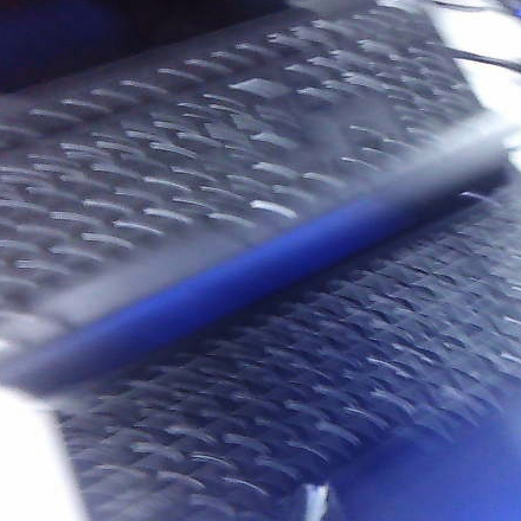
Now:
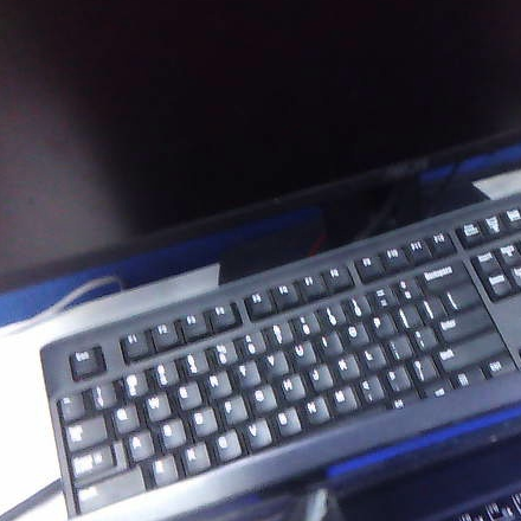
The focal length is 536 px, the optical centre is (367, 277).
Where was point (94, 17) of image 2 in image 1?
out of view
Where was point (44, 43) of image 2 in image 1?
out of view
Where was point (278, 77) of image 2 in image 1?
out of view
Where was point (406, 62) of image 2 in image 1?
out of view
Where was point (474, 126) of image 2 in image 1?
out of view
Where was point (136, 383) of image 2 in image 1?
out of view
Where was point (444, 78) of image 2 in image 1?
out of view
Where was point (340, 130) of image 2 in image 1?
out of view
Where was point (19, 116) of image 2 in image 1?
out of view
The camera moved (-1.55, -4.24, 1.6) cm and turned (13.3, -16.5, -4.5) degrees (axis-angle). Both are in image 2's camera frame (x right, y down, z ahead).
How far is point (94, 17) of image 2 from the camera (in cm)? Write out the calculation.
Same point in image 1: out of view, so can't triangulate
Depth: about 21.6 cm
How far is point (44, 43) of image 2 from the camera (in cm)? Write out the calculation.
Same point in image 1: out of view, so can't triangulate
Depth: about 21.6 cm
